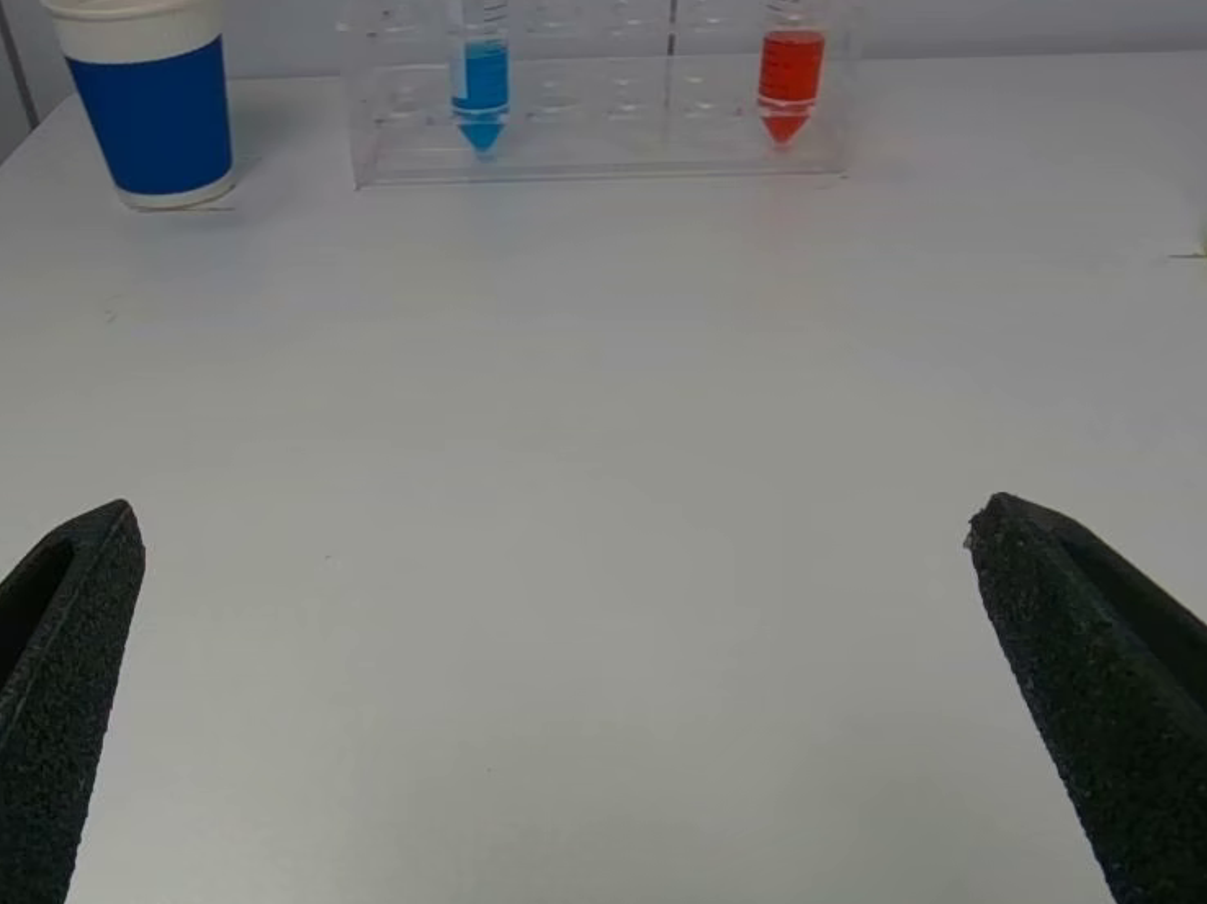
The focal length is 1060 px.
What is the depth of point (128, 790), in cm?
25.7
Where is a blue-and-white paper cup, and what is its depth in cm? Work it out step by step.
Pixel: (159, 35)
Edges: (83, 97), (226, 86)
Span in pixels = √((226 - 83)² + (97 - 86)²) = 143 px
Physical span ≈ 6.4 cm
Distance = focal length × physical span / span in pixels = 1060 × 6.4 / 143 = 47.4 cm
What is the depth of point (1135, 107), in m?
0.55
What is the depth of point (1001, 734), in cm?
25.7
